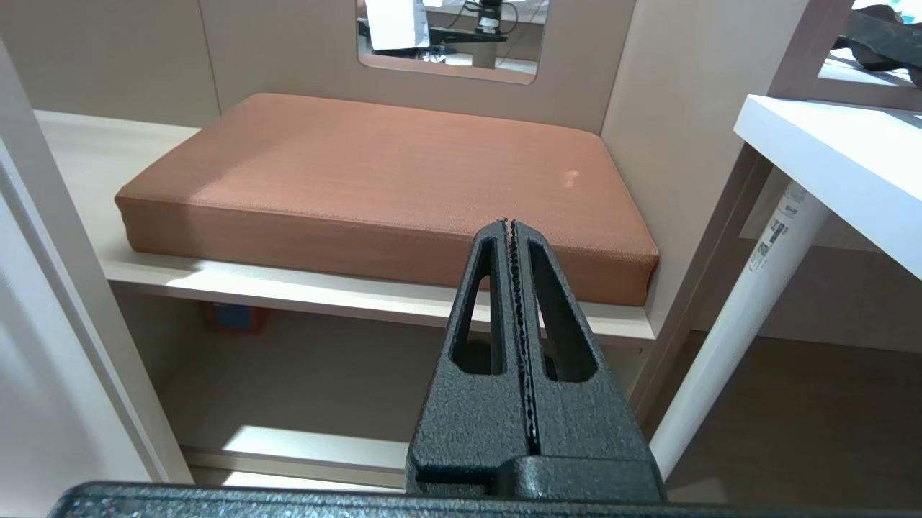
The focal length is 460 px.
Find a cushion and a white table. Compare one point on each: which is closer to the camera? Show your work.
Cushion: pixel (390, 180), depth ~ 62.2 cm
White table: pixel (827, 151), depth ~ 29.9 cm
Comparison: 29.9 < 62.2
Answer: white table
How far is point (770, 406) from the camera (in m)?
0.975
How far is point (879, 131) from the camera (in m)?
0.337
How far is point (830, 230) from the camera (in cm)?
38.6
